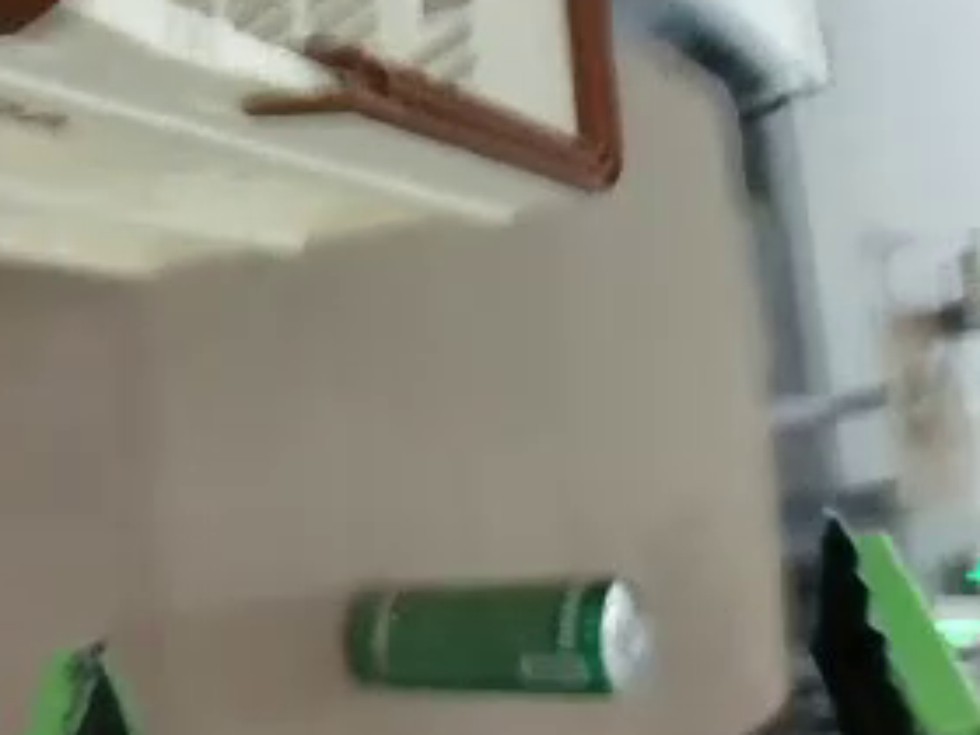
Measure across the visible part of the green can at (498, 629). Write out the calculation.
Physical span ≈ 4.5 cm
Opposite edges: (498, 586), (498, 691)
Span in pixels = 691 - 586 = 105 px
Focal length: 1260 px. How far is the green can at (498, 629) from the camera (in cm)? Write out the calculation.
Distance from the camera = focal length · physical span / span in pixels = 1260 · 4.5 / 105 = 54.0 cm
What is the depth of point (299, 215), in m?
0.388
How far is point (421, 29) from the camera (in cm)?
43.0
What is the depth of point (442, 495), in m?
0.663
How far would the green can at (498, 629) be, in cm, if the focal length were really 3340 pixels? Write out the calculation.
Distance from the camera = focal length · physical span / span in pixels = 3340 · 4.5 / 105 = 143.1 cm
